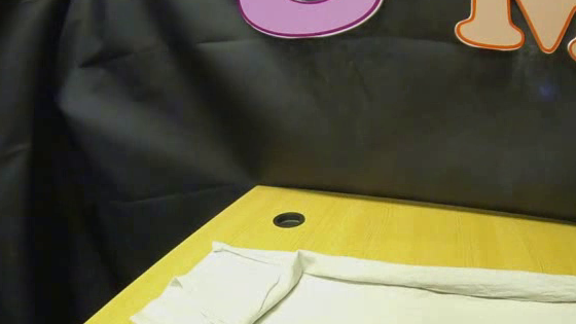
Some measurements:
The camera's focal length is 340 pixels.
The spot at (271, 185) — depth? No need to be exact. Around 70 centimetres.
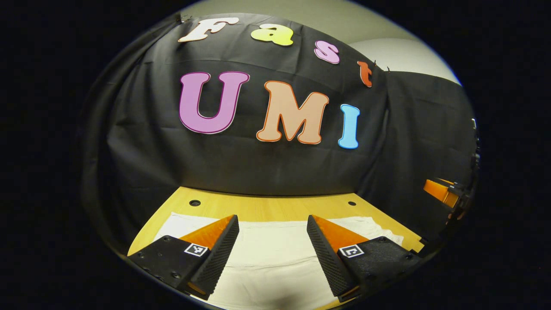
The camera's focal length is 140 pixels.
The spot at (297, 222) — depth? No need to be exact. Around 44 centimetres.
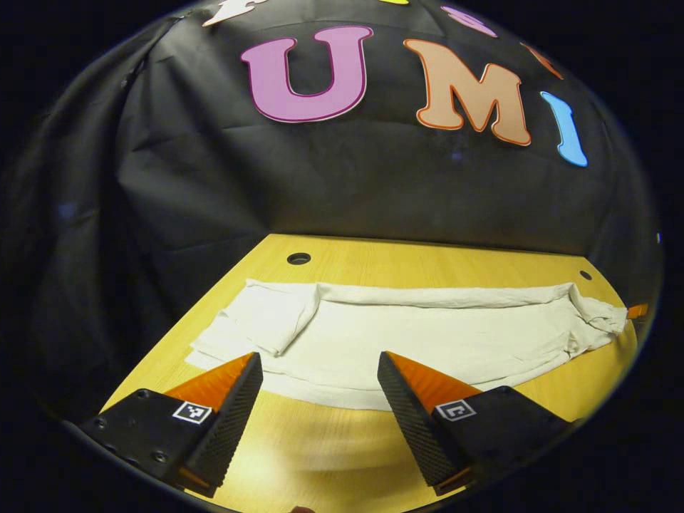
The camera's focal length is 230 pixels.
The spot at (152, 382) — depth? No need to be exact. Around 18 centimetres.
